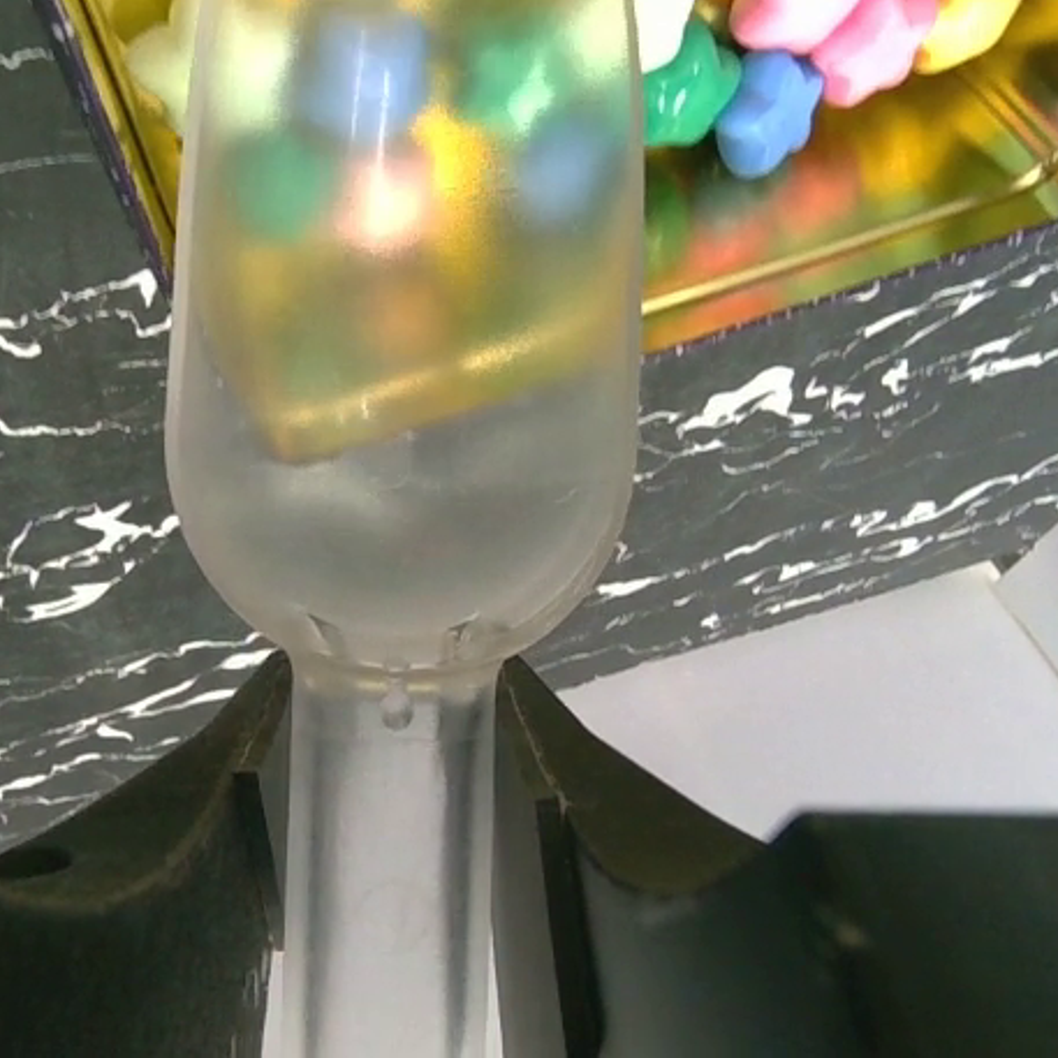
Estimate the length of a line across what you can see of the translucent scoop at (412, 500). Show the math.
True size ≈ 5.4 cm
Edges: (171, 492), (627, 508)
Size in the image = √((627 - 171)² + (508 - 492)²) = 456 px
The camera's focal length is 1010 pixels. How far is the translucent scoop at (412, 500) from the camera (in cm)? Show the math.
Distance from the camera = focal length × true size / size in the image = 1010 × 5.4 / 456 = 12.0 cm
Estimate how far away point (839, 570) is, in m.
0.508
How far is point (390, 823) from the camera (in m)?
0.114
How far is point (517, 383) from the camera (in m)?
0.115
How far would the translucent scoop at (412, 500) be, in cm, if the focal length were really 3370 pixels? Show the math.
Distance from the camera = focal length × true size / size in the image = 3370 × 5.4 / 456 = 39.9 cm
